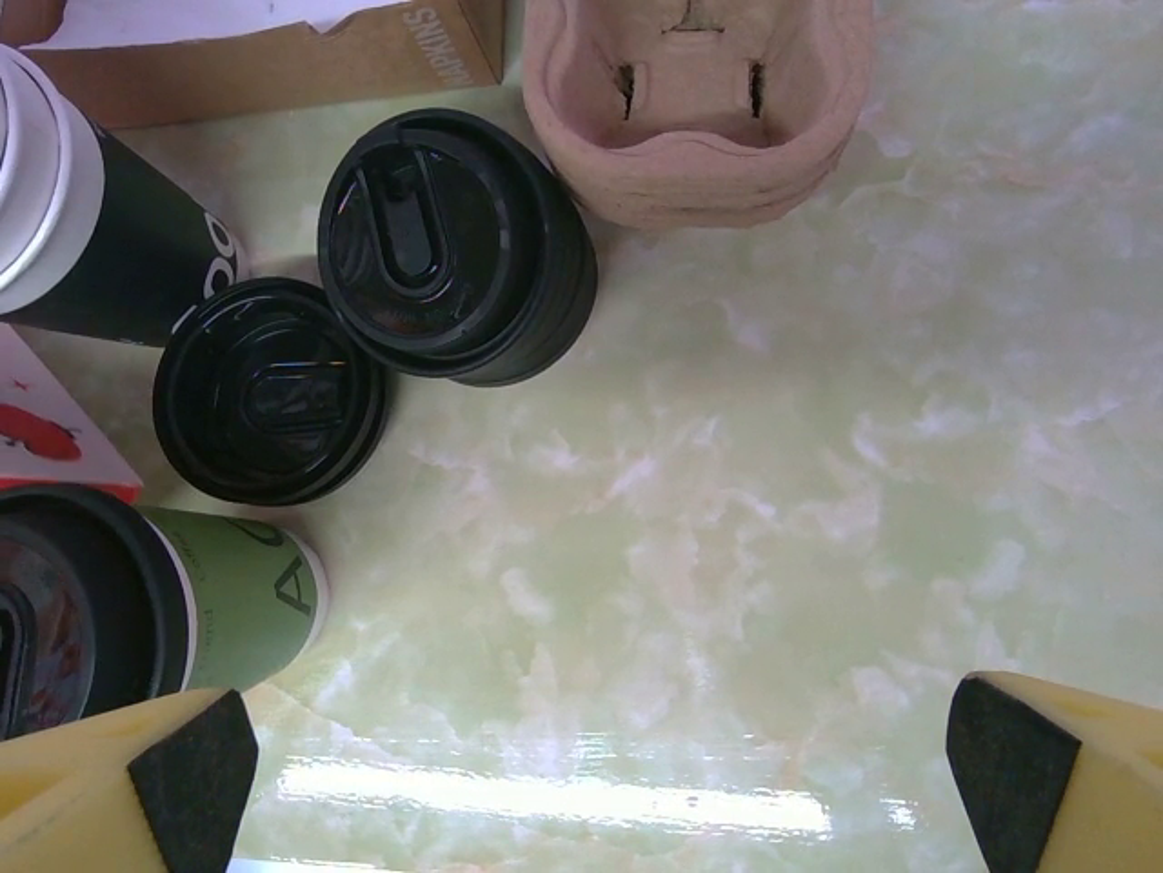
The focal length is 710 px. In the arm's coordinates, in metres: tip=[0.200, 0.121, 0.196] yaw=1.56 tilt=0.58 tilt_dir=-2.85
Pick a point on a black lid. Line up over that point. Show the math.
Black lid: at (273, 408)
Going straight down, the gripper lands at: (688, 586)
Error right in the picture: about -0.164 m
Error up in the picture: about 0.074 m
Picture right, in the arm's axes = (cos(yaw), sin(yaw)) = (cos(1.56), sin(1.56)) = (0.011, 1.000)
Picture up, in the arm's axes = (-sin(yaw), cos(yaw)) = (-1.000, 0.011)
Move = error right * picture right + error up * picture up = -0.164 * (0.011, 1.000) + 0.074 * (-1.000, 0.011) = (-0.076, -0.163) m
New position = tip + move = (0.200, 0.121) + (-0.076, -0.163) = (0.124, -0.042) m
Length of the move = sqrt((-0.076)^2 + (-0.163)^2) = 0.180 m
Lined up before moving (within 0.02 m)? 0.180 >= 0.02, so no
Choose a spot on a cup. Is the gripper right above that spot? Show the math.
Cup: at (119, 259)
Going straight down, the gripper lands at: (688, 586)
Error right in the picture: about -0.184 m
Error up in the picture: about 0.118 m
Picture right, in the arm's axes = (cos(yaw), sin(yaw)) = (cos(1.56), sin(1.56)) = (0.011, 1.000)
Picture up, in the arm's axes = (-sin(yaw), cos(yaw)) = (-1.000, 0.011)
Move = error right * picture right + error up * picture up = -0.184 * (0.011, 1.000) + 0.118 * (-1.000, 0.011) = (-0.120, -0.183) m
New position = tip + move = (0.200, 0.121) + (-0.120, -0.183) = (0.080, -0.062) m
Length of the move = sqrt((-0.120)^2 + (-0.183)^2) = 0.219 m
Lined up (within 0.02 m)? 0.219 >= 0.02, so no
